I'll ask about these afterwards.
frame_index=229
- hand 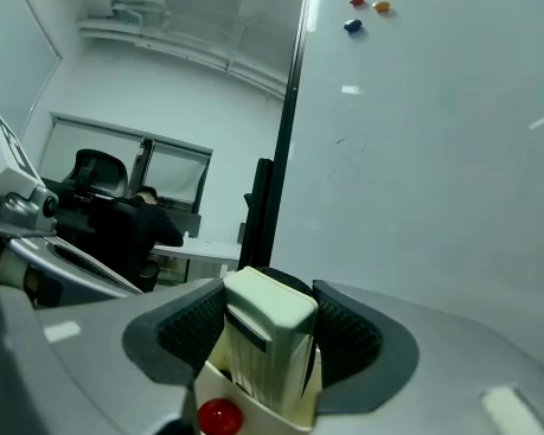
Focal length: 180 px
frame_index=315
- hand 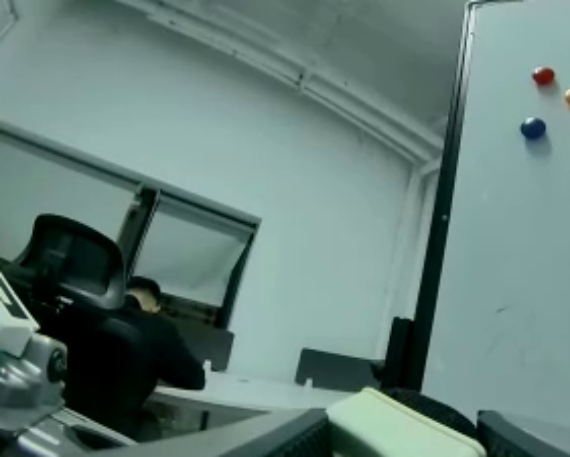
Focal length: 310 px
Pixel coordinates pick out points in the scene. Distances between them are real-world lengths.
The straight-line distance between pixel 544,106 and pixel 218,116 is 219.3 centimeters.
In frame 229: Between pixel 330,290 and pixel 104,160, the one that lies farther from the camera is pixel 104,160.
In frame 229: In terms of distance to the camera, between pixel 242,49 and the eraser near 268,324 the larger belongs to pixel 242,49.
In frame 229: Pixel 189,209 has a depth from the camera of 207.5 centimeters.
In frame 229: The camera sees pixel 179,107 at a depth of 167.1 centimeters.
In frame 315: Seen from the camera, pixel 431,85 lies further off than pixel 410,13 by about 45.6 centimeters.
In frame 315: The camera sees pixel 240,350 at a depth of 196.1 centimeters.
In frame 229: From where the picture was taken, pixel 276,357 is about 7.4 centimeters away.
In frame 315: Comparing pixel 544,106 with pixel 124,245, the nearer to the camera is pixel 544,106.
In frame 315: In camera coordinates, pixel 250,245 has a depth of 217.7 centimeters.
